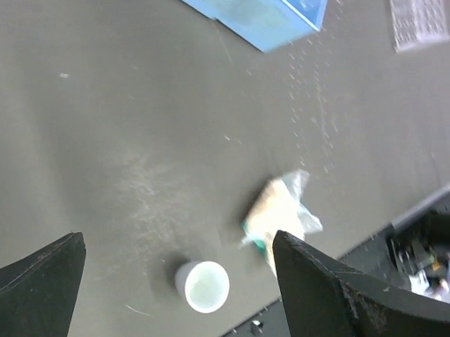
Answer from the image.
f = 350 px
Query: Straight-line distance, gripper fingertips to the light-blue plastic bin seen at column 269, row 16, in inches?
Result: About 10.5 inches from the light-blue plastic bin seen at column 269, row 16.
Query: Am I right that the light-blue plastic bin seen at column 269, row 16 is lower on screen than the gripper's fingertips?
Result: No.
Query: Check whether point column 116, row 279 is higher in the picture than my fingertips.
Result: No.
